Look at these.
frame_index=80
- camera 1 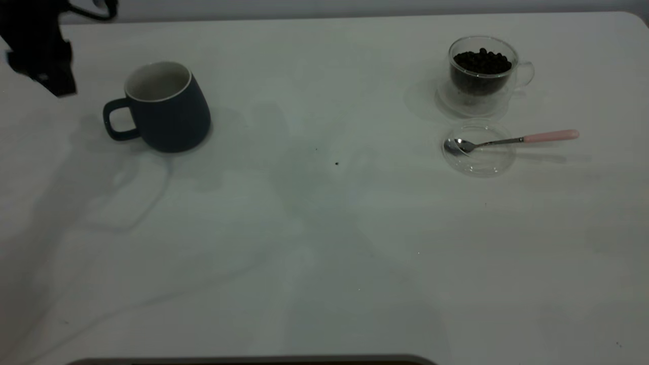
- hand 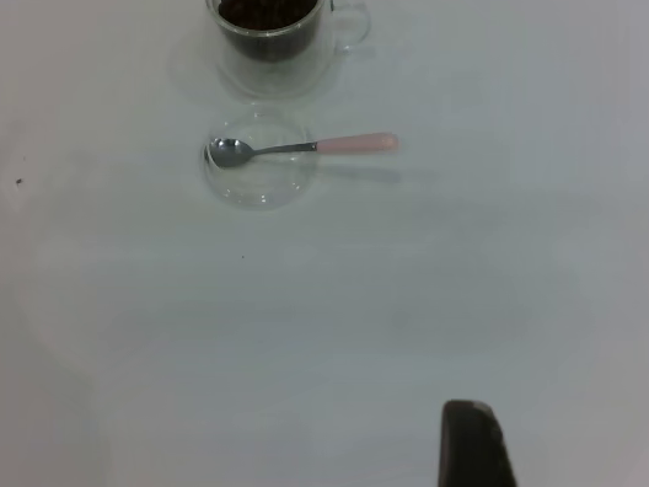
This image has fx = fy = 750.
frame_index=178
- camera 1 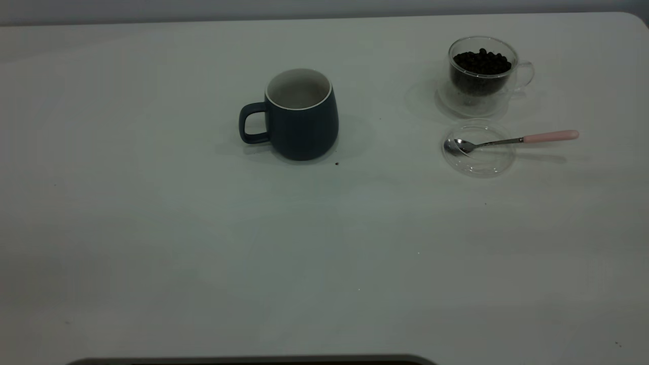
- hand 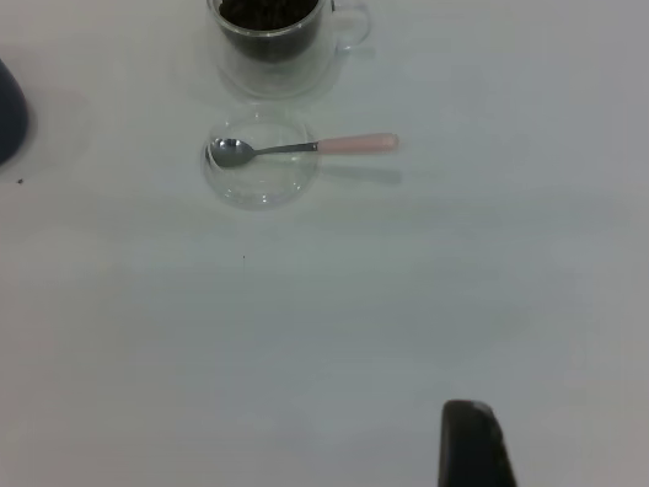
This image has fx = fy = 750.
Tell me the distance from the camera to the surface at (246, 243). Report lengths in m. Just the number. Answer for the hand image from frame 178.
0.521
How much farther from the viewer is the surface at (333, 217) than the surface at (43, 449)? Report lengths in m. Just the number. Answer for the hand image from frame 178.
0.070
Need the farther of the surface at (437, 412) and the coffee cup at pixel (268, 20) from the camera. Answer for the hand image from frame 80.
coffee cup at pixel (268, 20)
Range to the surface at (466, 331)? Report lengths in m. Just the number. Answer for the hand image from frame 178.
0.483
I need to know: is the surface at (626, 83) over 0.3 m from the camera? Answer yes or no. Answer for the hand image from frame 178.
yes
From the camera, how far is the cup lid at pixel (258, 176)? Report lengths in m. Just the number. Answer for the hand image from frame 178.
0.547
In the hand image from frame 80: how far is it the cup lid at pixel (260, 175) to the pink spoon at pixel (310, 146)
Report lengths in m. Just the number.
0.043
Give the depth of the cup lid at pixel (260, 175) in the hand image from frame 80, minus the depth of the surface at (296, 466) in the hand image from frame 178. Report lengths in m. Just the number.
0.100
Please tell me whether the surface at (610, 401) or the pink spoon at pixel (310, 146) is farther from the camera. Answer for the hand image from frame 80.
pink spoon at pixel (310, 146)
